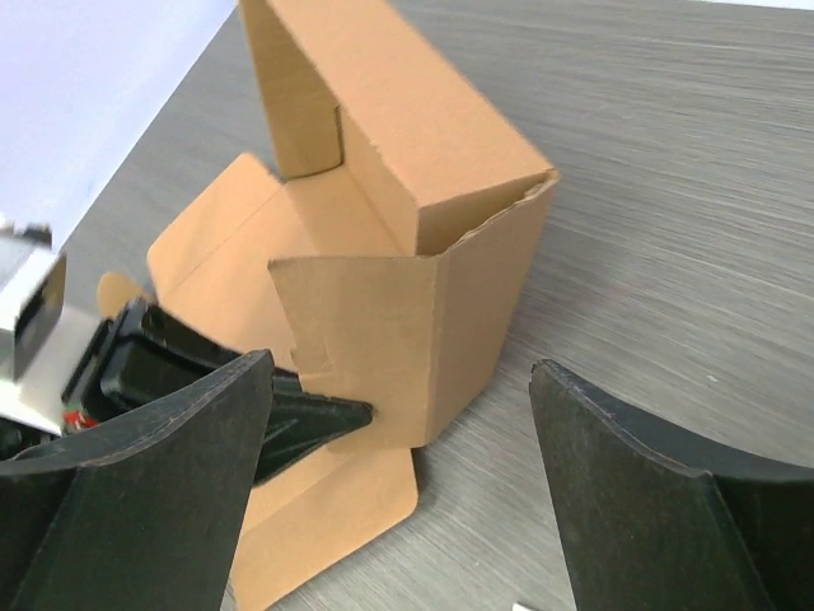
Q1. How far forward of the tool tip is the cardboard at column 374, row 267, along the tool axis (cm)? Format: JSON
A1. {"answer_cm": 4.7}

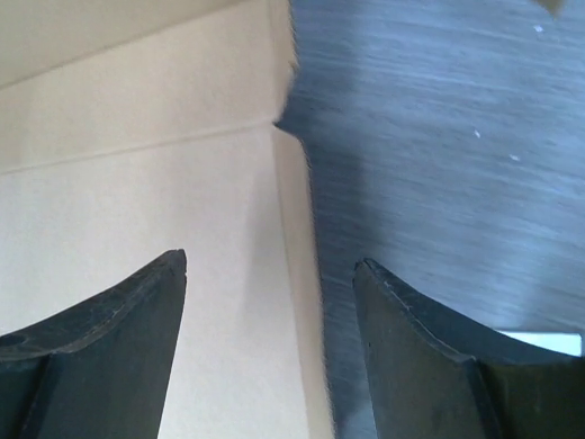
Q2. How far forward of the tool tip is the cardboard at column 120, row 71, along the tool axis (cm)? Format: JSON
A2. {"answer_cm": 14.3}

